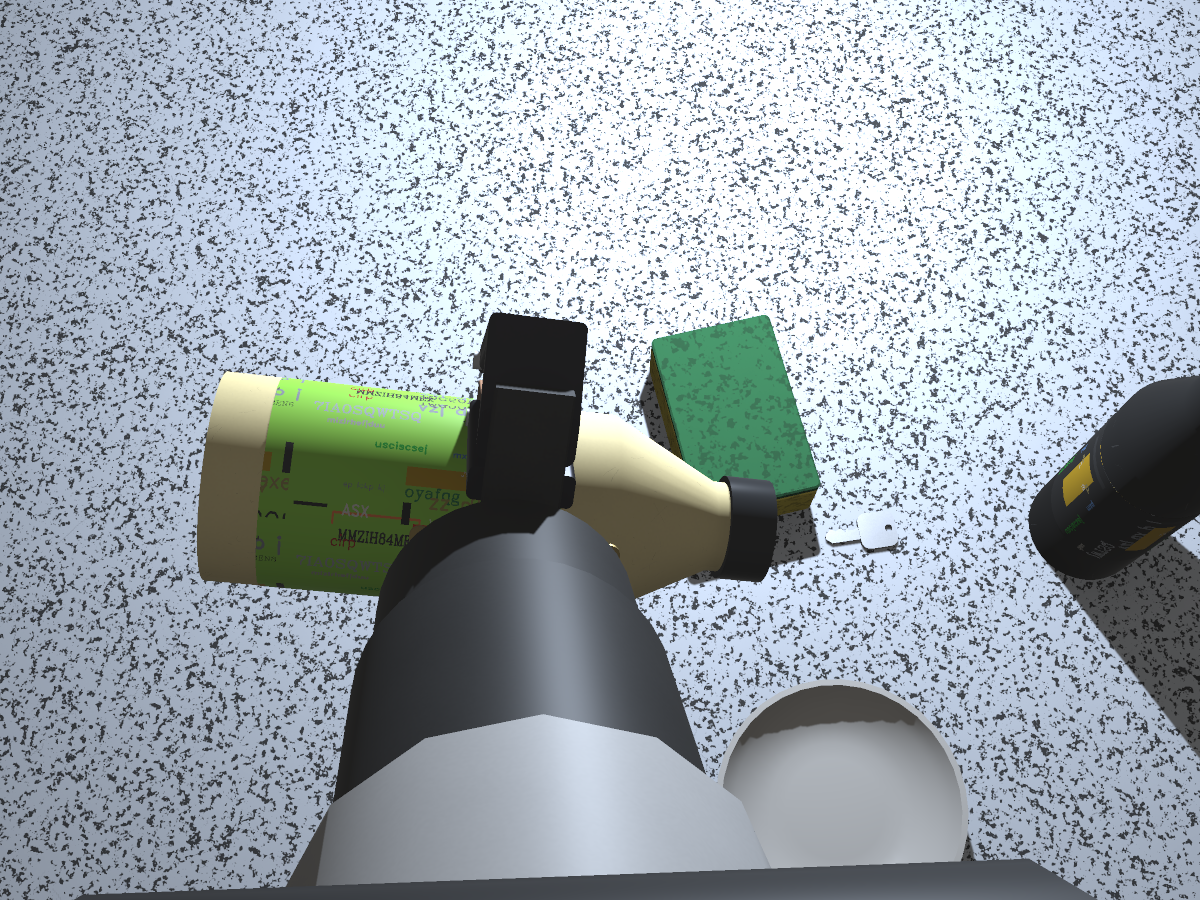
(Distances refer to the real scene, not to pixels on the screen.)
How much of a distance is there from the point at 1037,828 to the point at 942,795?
2.16 inches

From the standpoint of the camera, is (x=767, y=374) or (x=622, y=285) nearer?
(x=767, y=374)

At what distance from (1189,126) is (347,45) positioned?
522 millimetres

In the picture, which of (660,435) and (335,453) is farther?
(660,435)

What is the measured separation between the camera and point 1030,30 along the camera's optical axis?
2.791 ft

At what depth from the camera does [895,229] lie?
0.804 m

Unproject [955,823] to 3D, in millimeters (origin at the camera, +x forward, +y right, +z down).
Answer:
(668, 175, 184)

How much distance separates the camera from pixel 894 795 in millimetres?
690

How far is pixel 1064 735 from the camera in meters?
0.704

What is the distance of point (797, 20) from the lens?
854 millimetres

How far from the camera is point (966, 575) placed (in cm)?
73.3

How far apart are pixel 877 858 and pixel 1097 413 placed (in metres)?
0.279

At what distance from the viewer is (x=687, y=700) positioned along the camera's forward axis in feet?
2.331

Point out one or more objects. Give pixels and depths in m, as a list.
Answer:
- sponge [734,408]: 0.723 m
- key [868,531]: 0.738 m

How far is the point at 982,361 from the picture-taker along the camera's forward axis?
77.5 cm

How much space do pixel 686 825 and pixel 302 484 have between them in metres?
0.201

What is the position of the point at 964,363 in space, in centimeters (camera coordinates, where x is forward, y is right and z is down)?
(77.5, 20.8, -4.9)

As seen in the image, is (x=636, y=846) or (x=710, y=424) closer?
(x=636, y=846)
